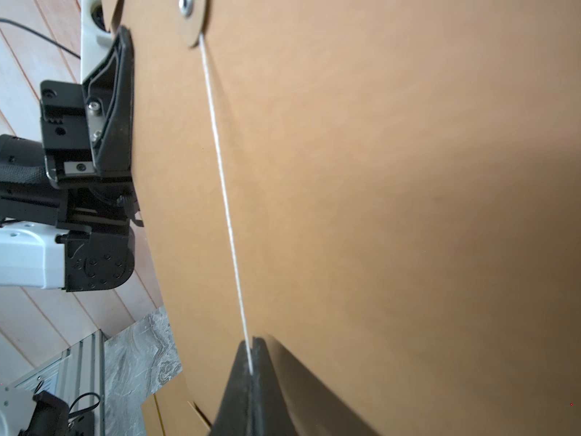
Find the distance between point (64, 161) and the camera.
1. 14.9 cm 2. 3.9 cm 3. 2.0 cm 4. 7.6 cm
1
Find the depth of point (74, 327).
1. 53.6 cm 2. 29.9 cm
1
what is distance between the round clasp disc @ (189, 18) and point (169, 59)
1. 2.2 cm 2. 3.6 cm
1
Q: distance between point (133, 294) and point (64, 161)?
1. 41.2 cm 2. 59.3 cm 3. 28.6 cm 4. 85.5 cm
2
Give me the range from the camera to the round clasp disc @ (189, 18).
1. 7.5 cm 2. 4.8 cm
1
